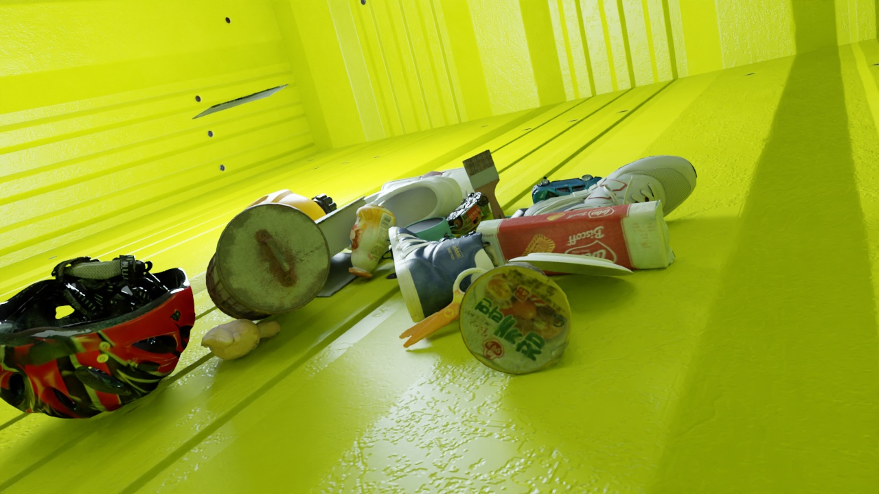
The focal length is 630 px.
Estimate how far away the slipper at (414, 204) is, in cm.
106.5
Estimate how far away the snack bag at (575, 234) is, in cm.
75.4
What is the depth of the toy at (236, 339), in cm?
78.1
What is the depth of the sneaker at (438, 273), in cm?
80.5
